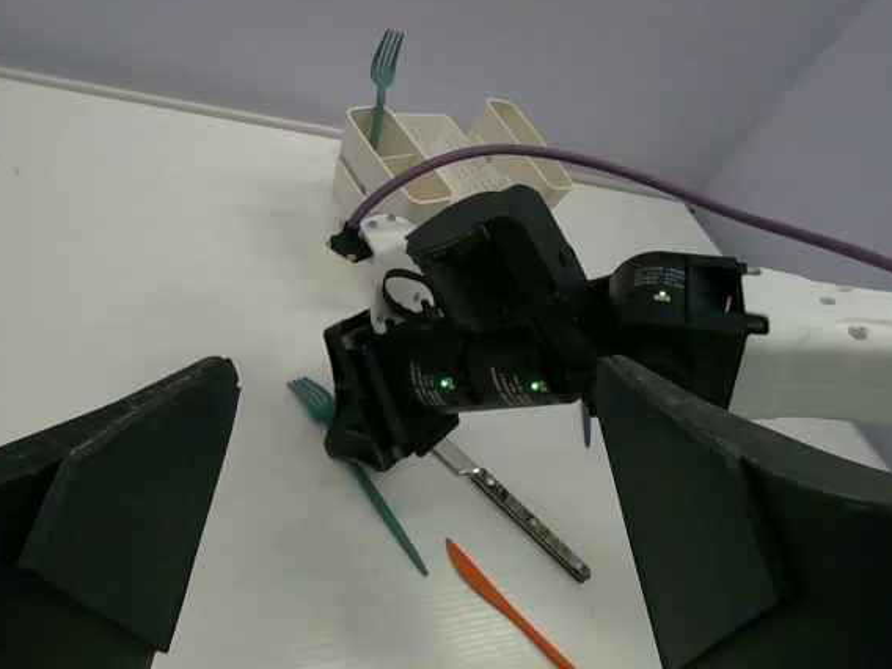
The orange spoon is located thirty-four centimetres from the end effector's fingertips.
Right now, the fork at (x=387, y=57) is forty-four centimetres from the gripper tips.
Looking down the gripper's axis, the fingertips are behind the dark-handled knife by eight centimetres.
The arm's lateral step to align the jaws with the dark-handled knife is eight centimetres right.
